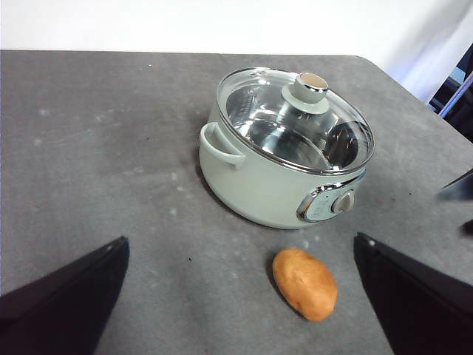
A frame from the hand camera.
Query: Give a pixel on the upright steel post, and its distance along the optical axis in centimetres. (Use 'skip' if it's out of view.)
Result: skip
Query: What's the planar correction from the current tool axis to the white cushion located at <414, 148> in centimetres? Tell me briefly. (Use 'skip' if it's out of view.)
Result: skip
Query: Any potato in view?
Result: Yes.
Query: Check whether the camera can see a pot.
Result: Yes.
